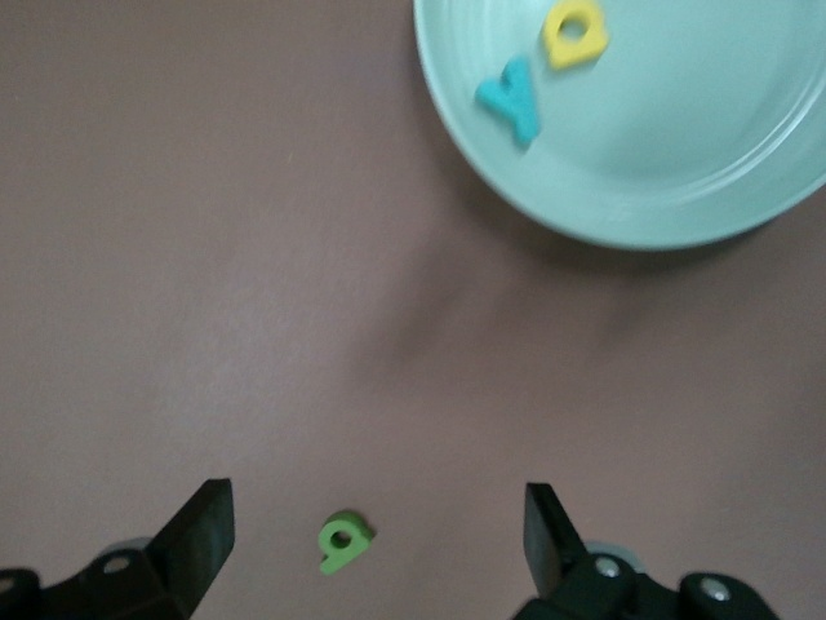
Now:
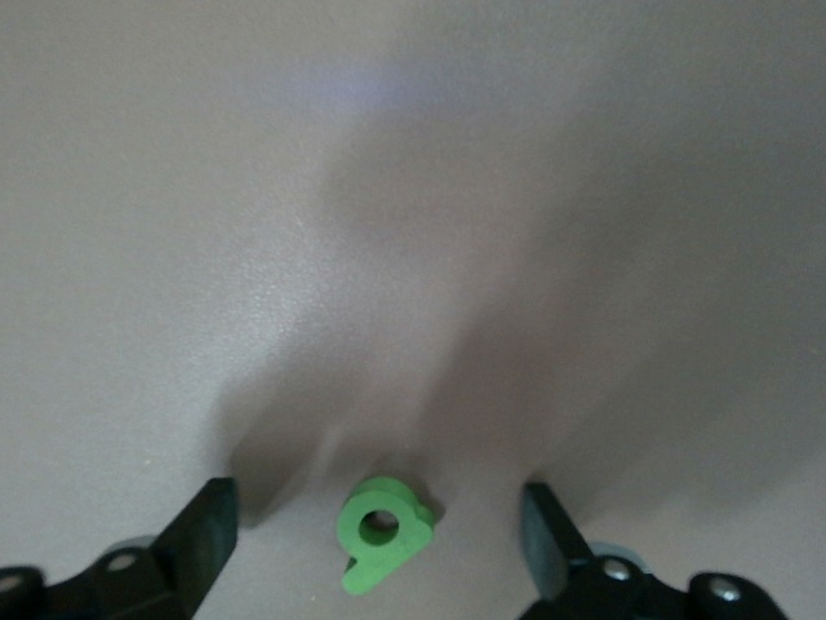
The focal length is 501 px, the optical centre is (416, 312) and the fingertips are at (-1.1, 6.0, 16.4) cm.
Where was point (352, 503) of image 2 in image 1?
[327, 526]
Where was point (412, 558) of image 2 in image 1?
[358, 556]
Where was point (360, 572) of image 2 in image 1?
[330, 563]
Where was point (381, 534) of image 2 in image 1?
[342, 543]
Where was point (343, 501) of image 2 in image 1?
[322, 525]
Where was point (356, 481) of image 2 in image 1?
[330, 512]
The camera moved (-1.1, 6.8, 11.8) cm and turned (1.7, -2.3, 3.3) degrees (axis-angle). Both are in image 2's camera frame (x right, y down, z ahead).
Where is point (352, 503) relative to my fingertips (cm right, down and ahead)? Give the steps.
In image 1: (327, 526)
Lens distortion: small
Corrected for the turn = (327, 526) rotated by (-1.7, 2.3, -3.3) degrees = (360, 547)
Parallax in y = 547 - 503 = 44 px
Pixels from centre = 547 - 312 = 235 px
Depth = (focal length * move down - pixels from centre * move ahead) / parallax = (501 * 6.8 - 235 * 11.8) / 44 = (3406.8 - 2773) / 44 = 633.8 / 44 = 14.4 cm
Right of the camera = (x - centre x) * depth / focal length = (352 - 416) * 14.4 / 501 = -1.8 cm
Down from the camera = (y - centre y) * depth / focal length = (503 - 312) * 14.4 / 501 = 5.5 cm
Offset = (right, down, depth) - fingertips = (-1.8, 5.5, 14.4) - (-1.1, 6.0, 16.4) = (-0.7, -0.5, -2.0) cm
If I closed now, would that point be between the fingertips? yes
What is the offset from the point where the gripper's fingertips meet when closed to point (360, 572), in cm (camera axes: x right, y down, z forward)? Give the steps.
In image 1: (330, 563)
Lens distortion: small, but the parallax is too slight for a reliable depth
Depth: about 14.4 cm
Right of the camera = (x - centre x) * depth / focal length = (360 - 416) * 14.4 / 501 = -1.6 cm
Down from the camera = (y - centre y) * depth / focal length = (572 - 312) * 14.4 / 501 = 7.5 cm
Offset = (right, down, depth) - fingertips = (-1.6, 7.5, 14.4) - (-1.1, 6.0, 16.4) = (-0.5, 1.5, -2.0) cm
If I closed now, would that point be between the fingertips? maybe
